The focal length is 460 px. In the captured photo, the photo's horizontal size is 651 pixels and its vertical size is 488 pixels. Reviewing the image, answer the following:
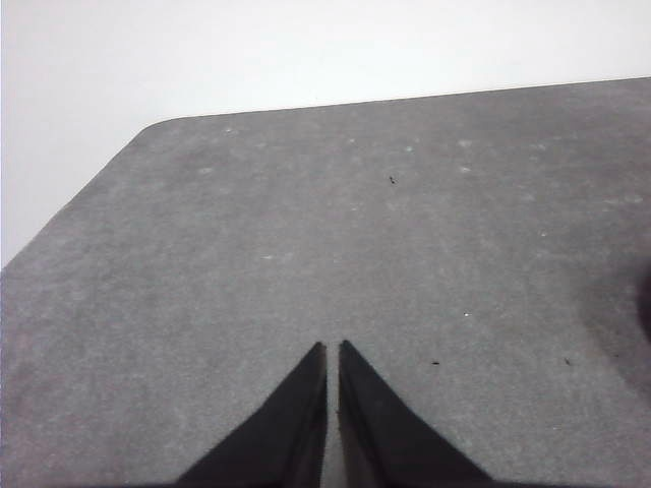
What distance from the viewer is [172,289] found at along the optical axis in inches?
13.84

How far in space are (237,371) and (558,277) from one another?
22.7cm

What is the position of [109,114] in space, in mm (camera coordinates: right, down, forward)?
(-338, -197, 701)

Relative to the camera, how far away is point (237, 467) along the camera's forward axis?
7.0 cm

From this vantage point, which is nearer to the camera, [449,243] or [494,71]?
[449,243]

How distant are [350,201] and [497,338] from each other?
20.6cm

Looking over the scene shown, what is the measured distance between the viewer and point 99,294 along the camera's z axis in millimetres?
355

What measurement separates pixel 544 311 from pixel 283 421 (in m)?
0.259

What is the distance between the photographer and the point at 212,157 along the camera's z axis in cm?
57.2

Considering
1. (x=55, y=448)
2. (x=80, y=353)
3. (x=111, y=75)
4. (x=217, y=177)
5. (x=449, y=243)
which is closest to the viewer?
(x=55, y=448)

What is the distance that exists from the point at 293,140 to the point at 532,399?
43.9 cm

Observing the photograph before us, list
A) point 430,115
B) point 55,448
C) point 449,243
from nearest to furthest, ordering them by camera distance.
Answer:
point 55,448 → point 449,243 → point 430,115

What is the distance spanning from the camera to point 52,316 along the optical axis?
337mm

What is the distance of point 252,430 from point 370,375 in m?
0.031

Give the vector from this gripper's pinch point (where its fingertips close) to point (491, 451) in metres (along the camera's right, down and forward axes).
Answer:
(0.075, 0.069, 0.098)

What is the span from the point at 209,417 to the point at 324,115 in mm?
508

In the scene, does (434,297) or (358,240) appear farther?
(358,240)

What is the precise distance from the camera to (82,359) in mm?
298

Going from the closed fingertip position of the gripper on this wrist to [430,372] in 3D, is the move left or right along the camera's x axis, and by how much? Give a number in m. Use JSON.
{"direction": "right", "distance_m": 0.055}

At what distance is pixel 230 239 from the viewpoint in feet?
1.326

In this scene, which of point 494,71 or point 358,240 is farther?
point 494,71

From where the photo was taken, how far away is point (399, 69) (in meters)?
0.672

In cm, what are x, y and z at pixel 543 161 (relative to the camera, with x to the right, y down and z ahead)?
(21.8, -8.7, 48.1)

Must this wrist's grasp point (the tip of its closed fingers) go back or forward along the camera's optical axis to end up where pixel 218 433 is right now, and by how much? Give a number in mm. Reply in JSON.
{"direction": "forward", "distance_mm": 120}

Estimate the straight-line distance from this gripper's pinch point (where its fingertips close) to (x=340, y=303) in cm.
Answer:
19.8

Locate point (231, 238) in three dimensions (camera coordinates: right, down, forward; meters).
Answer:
(-0.090, -0.005, 0.406)

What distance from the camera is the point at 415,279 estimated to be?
33.6cm
